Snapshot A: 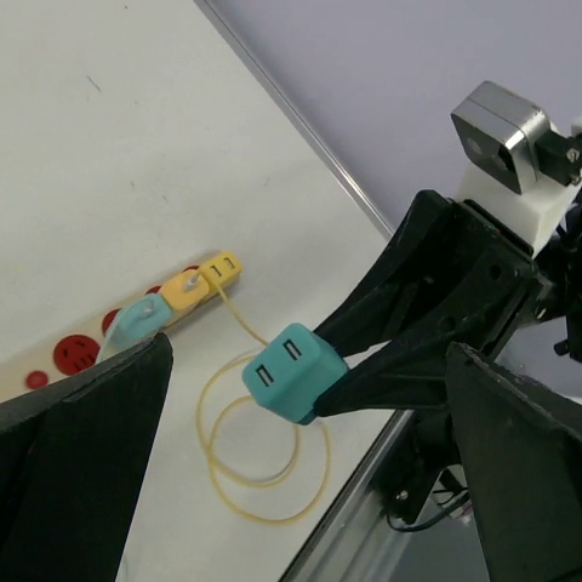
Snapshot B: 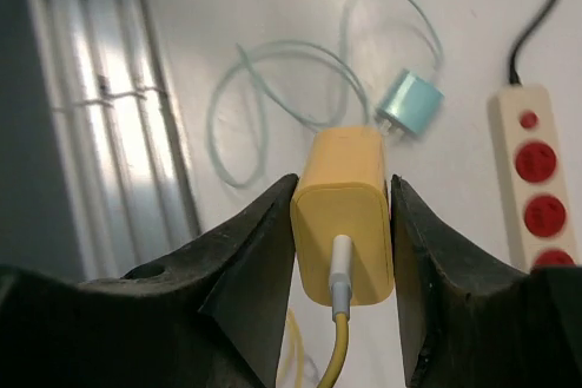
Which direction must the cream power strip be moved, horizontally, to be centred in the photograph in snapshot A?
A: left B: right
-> B
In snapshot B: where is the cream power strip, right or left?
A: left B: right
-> B
